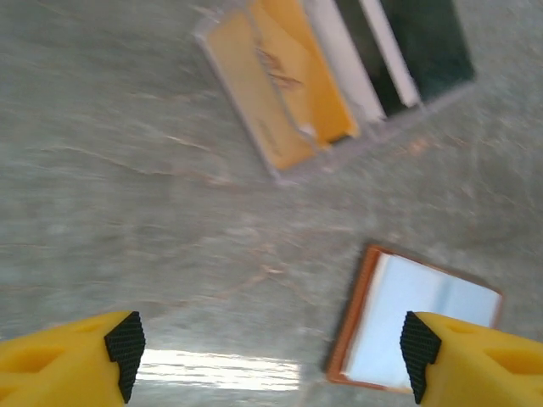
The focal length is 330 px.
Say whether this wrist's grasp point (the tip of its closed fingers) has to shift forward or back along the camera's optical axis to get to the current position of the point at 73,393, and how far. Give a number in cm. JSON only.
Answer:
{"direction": "back", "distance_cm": 2.9}

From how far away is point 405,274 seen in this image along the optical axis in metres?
0.25

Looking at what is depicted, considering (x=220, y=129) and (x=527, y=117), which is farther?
(x=527, y=117)

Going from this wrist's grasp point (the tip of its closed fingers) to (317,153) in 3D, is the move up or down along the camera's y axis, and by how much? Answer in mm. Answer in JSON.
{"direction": "up", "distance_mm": 65}

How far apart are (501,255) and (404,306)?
12.3cm

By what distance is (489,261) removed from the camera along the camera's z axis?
0.968 feet

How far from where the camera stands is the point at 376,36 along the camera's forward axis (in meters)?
0.18

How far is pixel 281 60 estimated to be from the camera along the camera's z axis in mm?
183

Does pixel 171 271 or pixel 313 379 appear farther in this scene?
pixel 313 379

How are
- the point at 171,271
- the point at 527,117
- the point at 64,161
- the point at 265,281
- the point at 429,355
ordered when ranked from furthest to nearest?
1. the point at 527,117
2. the point at 265,281
3. the point at 171,271
4. the point at 64,161
5. the point at 429,355

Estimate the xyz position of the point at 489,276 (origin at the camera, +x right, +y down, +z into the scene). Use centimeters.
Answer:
(20.0, 6.5, 29.7)

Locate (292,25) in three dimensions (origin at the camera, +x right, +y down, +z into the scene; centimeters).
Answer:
(1.3, -9.4, 17.4)

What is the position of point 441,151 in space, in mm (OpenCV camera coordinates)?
(141, -43, 268)

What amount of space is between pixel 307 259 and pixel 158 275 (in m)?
0.10

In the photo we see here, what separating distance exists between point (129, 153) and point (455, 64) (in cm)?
18.9

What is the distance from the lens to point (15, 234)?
174 mm

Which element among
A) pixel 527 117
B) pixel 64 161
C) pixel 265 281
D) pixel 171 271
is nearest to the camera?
pixel 64 161

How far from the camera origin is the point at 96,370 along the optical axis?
0.238 ft

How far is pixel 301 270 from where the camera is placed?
23.2cm

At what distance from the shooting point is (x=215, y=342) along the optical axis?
215 mm

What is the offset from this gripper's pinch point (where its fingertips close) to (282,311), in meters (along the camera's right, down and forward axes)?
(0.009, 0.039, 0.136)

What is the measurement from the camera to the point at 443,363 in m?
0.07

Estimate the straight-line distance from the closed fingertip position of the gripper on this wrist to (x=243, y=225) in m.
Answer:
0.12

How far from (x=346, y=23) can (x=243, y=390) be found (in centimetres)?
23.5

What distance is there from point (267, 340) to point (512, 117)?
283 mm

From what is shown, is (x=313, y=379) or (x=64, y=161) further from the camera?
(x=313, y=379)

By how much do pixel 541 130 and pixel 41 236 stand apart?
407mm
